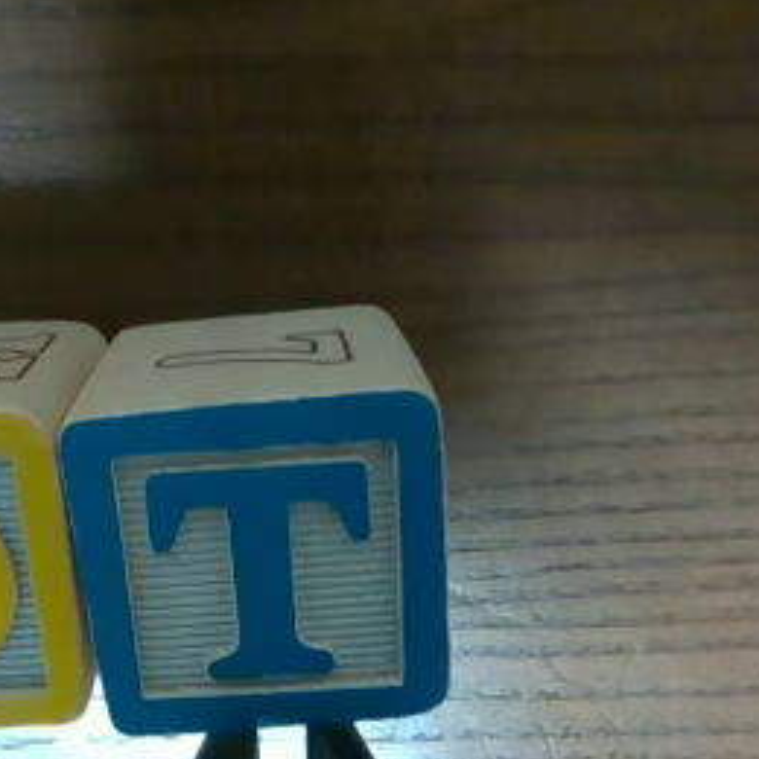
A gripper closing on the block at pixel (252, 433) needs an opening of about 2.9 cm.
